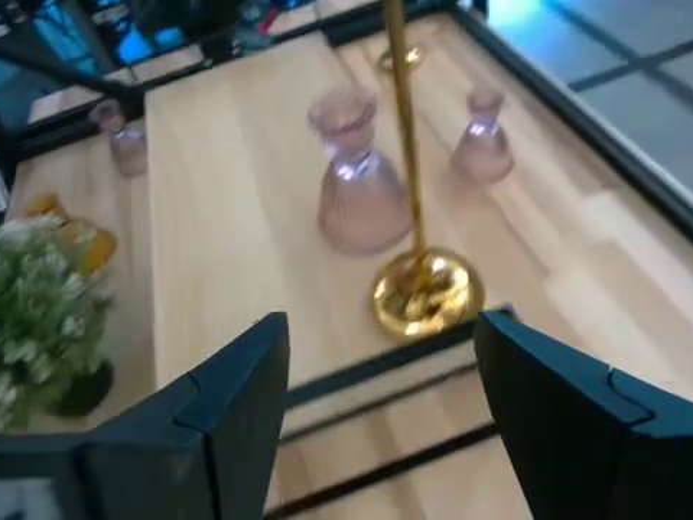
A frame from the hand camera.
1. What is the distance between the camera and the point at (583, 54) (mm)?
2051mm.
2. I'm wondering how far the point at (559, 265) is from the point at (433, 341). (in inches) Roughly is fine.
11in.
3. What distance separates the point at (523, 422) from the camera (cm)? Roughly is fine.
9cm.
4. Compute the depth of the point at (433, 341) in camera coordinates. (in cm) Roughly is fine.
23cm.
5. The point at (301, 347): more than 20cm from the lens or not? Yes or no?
Yes.
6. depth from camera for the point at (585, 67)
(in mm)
1994mm.
